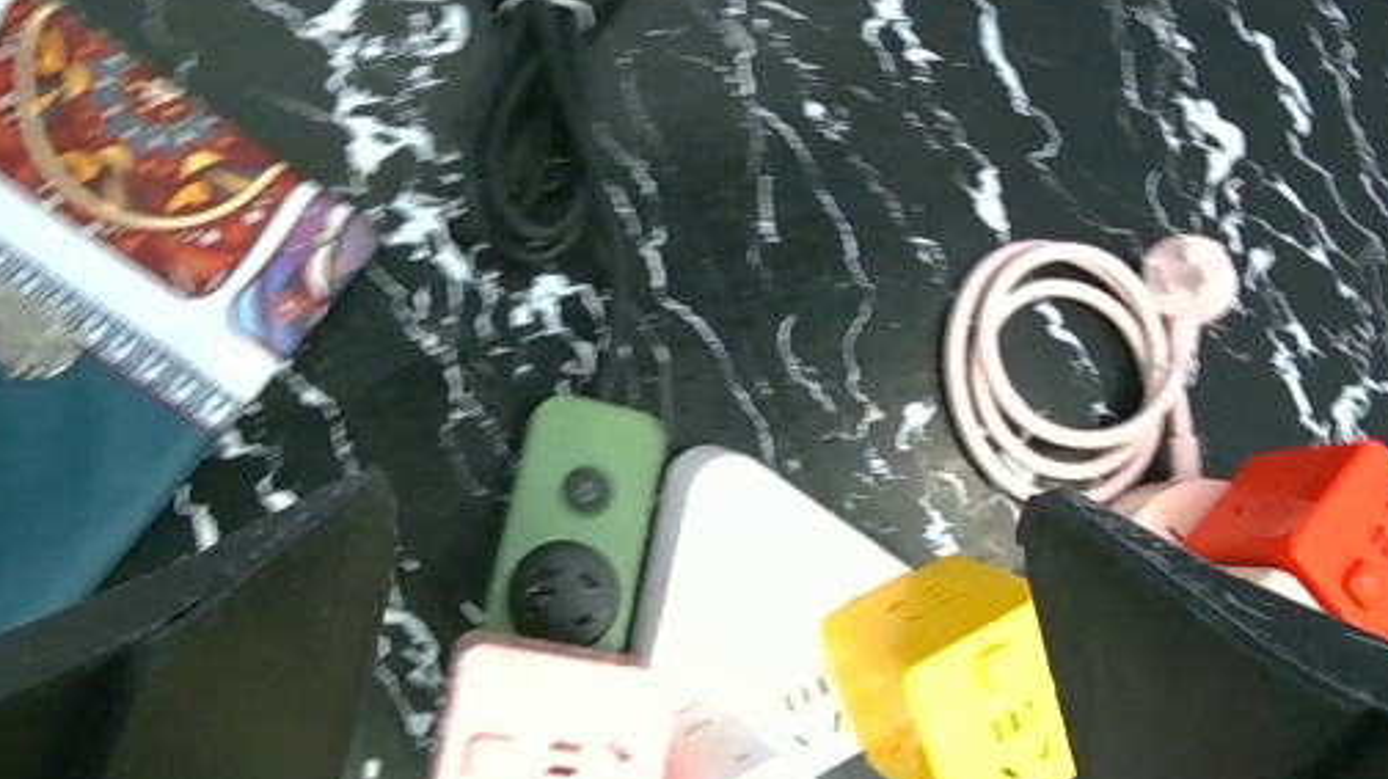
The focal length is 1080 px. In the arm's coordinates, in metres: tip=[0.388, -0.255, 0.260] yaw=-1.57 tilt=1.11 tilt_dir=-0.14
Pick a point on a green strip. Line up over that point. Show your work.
Green strip: pixel (568, 524)
Going straight down, the gripper lands at: (541, 564)
Gap right in the picture ≈ 0.009 m
Gap up in the picture ≈ 0.014 m
Picture right, in the arm's axes = (cos(yaw), sin(yaw)) = (cos(-1.57), sin(-1.57)) = (0.001, -1.000)
Picture up, in the arm's axes = (-sin(yaw), cos(yaw)) = (1.000, 0.001)
Move = gap right · picture right + gap up · picture up = 0.009 · (0.001, -1.000) + 0.014 · (1.000, 0.001) = (0.014, -0.009) m
New position = tip + move = (0.388, -0.255) + (0.014, -0.009) = (0.402, -0.264) m
Length of the move = √(0.014² + (-0.009)²) = 0.017 m
Lined up before moving (within 0.02 m)? 0.017 < 0.02, so yes
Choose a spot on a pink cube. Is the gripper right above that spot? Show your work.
Pink cube: pixel (538, 761)
Going straight down, the gripper lands at: (541, 564)
Gap right in the picture ≈ -0.004 m
Gap up in the picture ≈ -0.054 m
Picture right, in the arm's axes = (cos(yaw), sin(yaw)) = (cos(-1.57), sin(-1.57)) = (0.001, -1.000)
Picture up, in the arm's axes = (-sin(yaw), cos(yaw)) = (1.000, 0.001)
Move = gap right · picture right + gap up · picture up = -0.004 · (0.001, -1.000) + (-0.054) · (1.000, 0.001) = (-0.054, 0.004) m
New position = tip + move = (0.388, -0.255) + (-0.054, 0.004) = (0.334, -0.251) m
Length of the move = √((-0.054)² + 0.004²) = 0.054 m
Lined up (within 0.02 m)? 0.054 ≥ 0.02, so no
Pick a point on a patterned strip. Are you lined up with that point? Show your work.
Patterned strip: pixel (78, 152)
Going straight down, the gripper lands at: (541, 564)
Gap right in the picture ≈ -0.159 m
Gap up in the picture ≈ 0.133 m
Picture right, in the arm's axes = (cos(yaw), sin(yaw)) = (cos(-1.57), sin(-1.57)) = (0.001, -1.000)
Picture up, in the arm's axes = (-sin(yaw), cos(yaw)) = (1.000, 0.001)
Move = gap right · picture right + gap up · picture up = -0.159 · (0.001, -1.000) + 0.133 · (1.000, 0.001) = (0.133, 0.159) m
New position = tip + move = (0.388, -0.255) + (0.133, 0.159) = (0.521, -0.096) m
Length of the move = √(0.133² + 0.159²) = 0.207 m
Lined up (within 0.02 m)? 0.207 ≥ 0.02, so no
